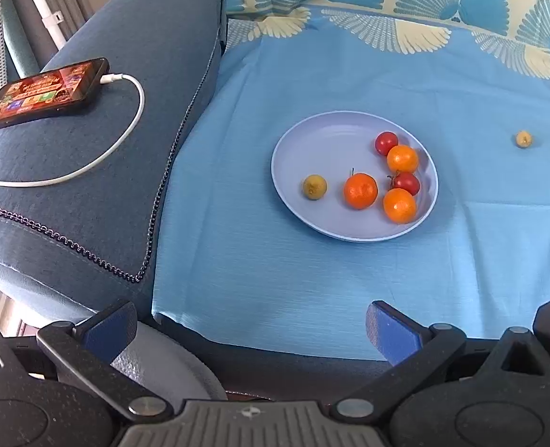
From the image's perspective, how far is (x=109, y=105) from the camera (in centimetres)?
29.4

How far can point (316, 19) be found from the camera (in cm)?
58.8

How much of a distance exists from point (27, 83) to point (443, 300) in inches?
19.46

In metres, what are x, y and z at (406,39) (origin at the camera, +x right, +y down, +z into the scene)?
(0.248, -0.338, 0.558)

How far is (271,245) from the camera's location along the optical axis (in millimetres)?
360

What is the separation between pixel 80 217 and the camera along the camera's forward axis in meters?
0.250

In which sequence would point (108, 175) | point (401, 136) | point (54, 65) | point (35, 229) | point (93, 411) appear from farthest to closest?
point (401, 136) > point (54, 65) > point (108, 175) > point (35, 229) > point (93, 411)

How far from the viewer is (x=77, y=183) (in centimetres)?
25.4

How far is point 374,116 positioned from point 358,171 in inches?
3.30

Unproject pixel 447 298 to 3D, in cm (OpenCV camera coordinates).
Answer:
(17.3, 7.5, 31.9)

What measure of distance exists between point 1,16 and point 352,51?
673 mm

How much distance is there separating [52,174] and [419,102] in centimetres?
47.8

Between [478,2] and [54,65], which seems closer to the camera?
[54,65]

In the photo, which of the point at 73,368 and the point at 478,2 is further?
the point at 478,2

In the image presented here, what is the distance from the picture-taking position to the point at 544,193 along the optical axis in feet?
1.215

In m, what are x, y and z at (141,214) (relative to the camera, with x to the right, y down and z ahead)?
(-0.127, -0.008, 0.321)

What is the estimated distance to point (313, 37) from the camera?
1.846 feet

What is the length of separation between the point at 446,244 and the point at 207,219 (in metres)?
0.260

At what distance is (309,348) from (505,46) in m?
0.674

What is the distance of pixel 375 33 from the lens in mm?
562

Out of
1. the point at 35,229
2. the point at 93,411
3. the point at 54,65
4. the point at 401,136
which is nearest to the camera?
the point at 93,411

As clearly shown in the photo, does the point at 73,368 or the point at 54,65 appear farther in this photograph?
the point at 54,65

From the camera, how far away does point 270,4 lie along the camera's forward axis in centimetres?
58.9
